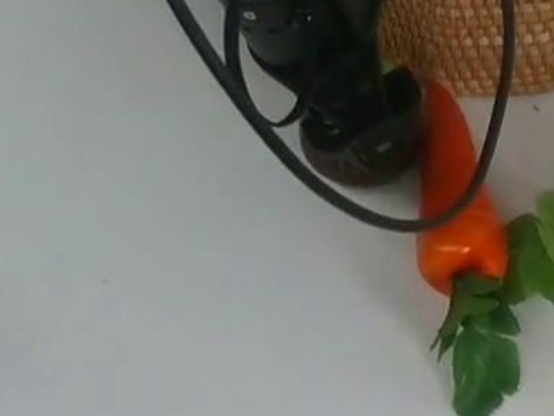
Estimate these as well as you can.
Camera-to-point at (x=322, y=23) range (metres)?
0.551

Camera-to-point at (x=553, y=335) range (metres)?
0.607

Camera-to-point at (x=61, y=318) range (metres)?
0.640

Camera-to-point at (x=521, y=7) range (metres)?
0.656

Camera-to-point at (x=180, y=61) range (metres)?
0.765

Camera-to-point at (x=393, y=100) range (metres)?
0.601

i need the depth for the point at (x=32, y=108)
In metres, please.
0.748

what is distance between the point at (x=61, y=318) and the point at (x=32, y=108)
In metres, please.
0.160

